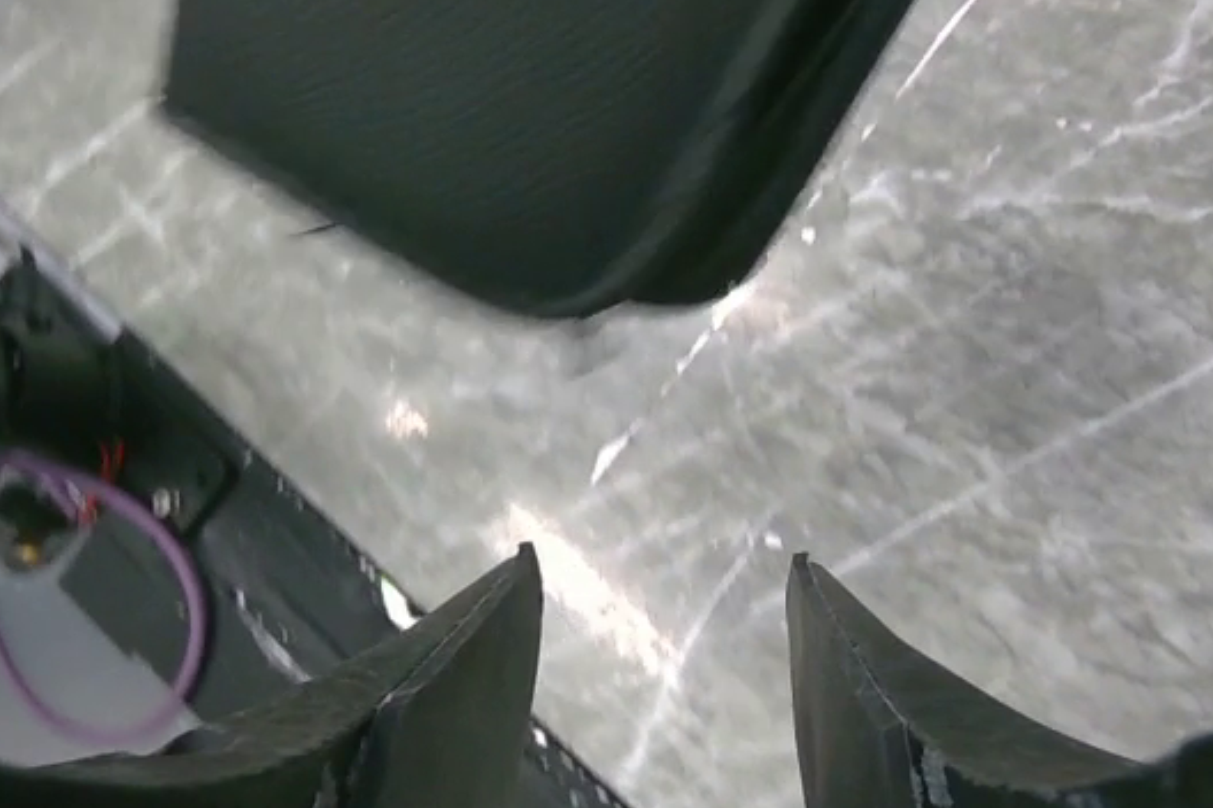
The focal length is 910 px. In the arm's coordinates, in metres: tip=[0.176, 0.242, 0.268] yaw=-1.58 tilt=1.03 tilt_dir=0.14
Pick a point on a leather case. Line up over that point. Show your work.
Leather case: at (575, 118)
Where the gripper would land: (826, 589)
Error right in the picture ≈ -0.006 m
Error up in the picture ≈ 0.067 m
Picture right, in the arm's axes = (cos(yaw), sin(yaw)) = (cos(-1.58), sin(-1.58)) = (-0.009, -1.000)
Picture up, in the arm's axes = (-sin(yaw), cos(yaw)) = (1.000, -0.009)
Move = error right × picture right + error up × picture up = -0.006 × (-0.009, -1.000) + 0.067 × (1.000, -0.009) = (0.067, 0.005) m
Target = tip + move = (0.176, 0.242) + (0.067, 0.005) = (0.243, 0.247) m
Distance to move = √(0.067² + 0.005²) = 0.067 m
Lined up before the move (within 0.02 m)? 0.067 ≥ 0.02, so no
